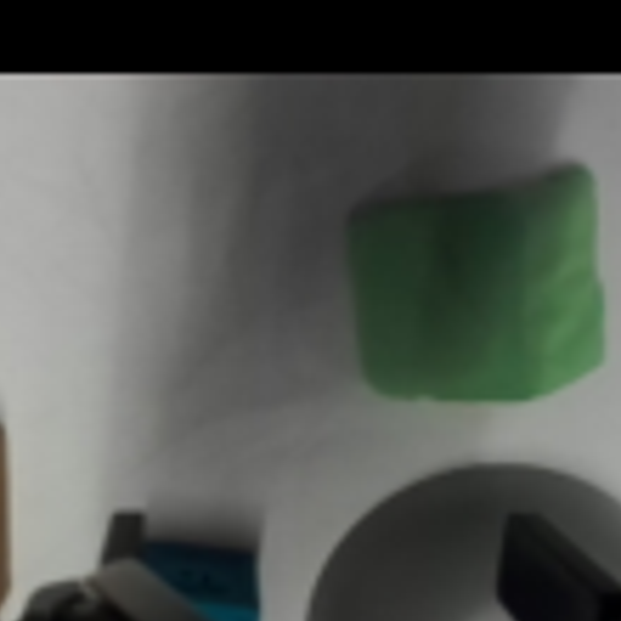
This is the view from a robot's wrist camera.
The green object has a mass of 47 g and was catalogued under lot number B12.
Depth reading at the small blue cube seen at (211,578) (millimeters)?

277mm.

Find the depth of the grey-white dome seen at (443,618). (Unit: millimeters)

282mm.

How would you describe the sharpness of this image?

The image is blurry and lacks fine detail.

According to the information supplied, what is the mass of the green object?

47 g

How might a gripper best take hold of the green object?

Grasp it gently by opposite sides.

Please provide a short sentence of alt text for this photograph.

A green block-like object rests on a pale surface near a rounded grey object and a partly visible blue item.

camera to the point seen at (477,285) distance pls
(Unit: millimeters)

272mm.

